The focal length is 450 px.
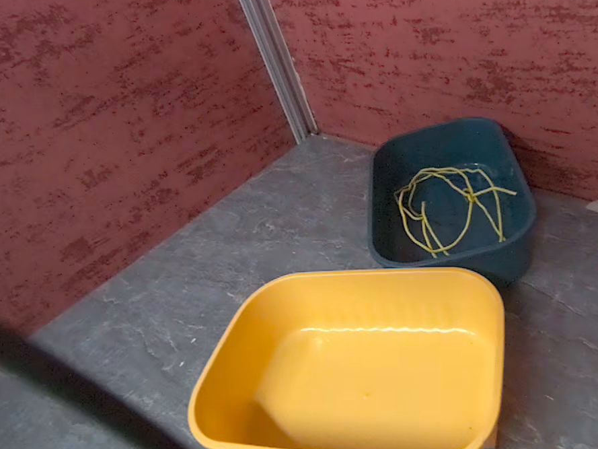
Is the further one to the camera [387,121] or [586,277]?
[387,121]

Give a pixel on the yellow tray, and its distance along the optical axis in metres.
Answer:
(381,382), 0.395 metres

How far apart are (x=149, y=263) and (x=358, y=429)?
0.443m

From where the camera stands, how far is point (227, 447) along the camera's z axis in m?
0.338

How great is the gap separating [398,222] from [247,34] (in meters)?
0.453

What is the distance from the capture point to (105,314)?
65.7 cm

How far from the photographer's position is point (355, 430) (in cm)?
37.1

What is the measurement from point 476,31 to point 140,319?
51.6cm

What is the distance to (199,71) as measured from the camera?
0.780m

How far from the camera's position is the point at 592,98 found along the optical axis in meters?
0.403

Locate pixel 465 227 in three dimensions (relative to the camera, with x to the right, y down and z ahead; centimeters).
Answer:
(17.3, 0.3, 44.3)

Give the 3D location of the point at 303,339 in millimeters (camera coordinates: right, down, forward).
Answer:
(8, 109, 471)

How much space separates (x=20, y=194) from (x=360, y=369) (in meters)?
0.532

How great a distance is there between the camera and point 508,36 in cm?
44.3

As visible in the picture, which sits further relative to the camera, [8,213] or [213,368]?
[8,213]

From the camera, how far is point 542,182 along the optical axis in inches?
20.29

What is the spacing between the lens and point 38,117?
686 mm

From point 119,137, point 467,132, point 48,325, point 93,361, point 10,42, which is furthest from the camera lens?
point 119,137
